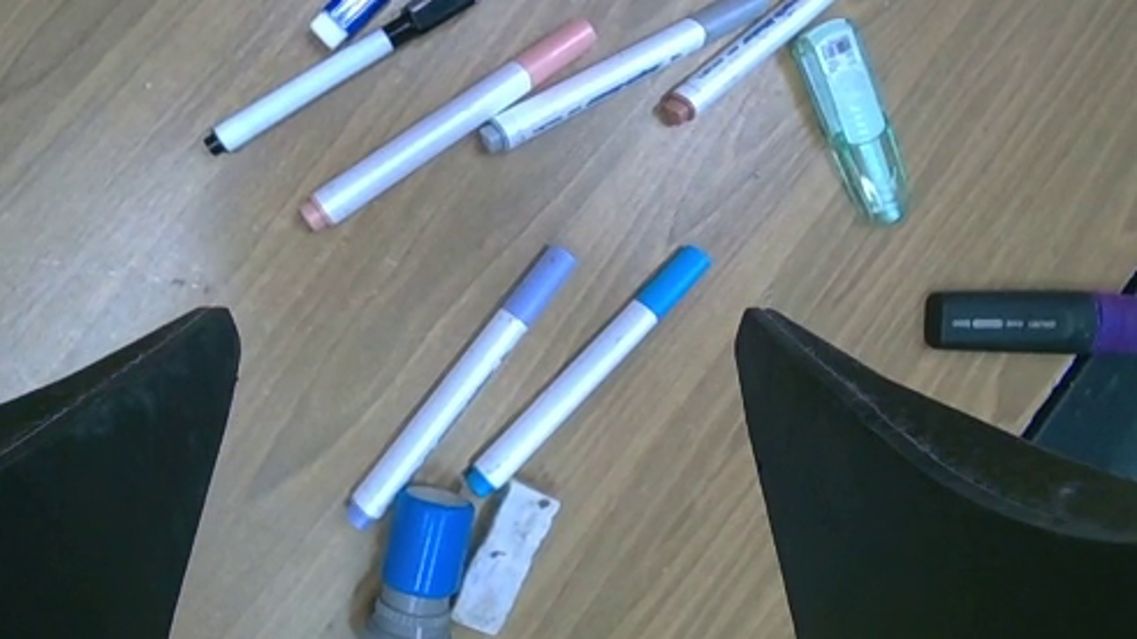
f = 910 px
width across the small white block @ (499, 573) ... 21 millimeters
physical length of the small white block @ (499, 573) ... 55 millimeters
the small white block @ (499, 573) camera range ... 328 millimeters
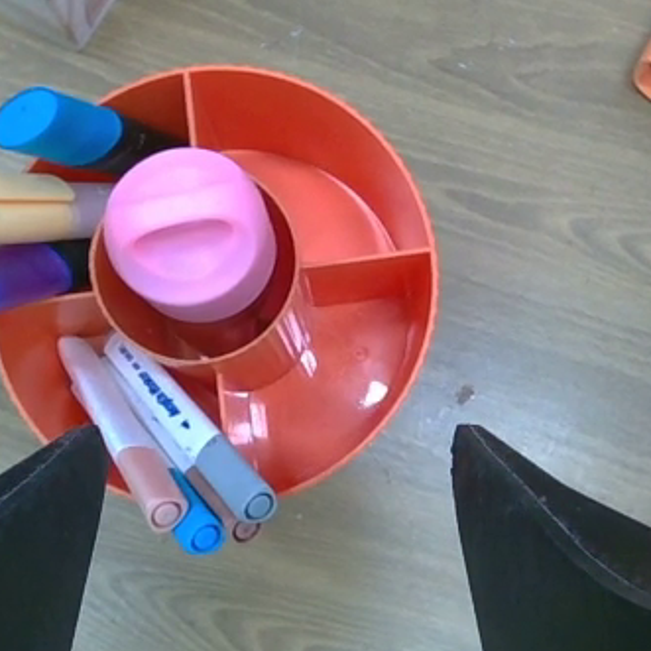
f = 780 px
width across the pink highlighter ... 47 millimeters
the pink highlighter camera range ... 188 millimeters
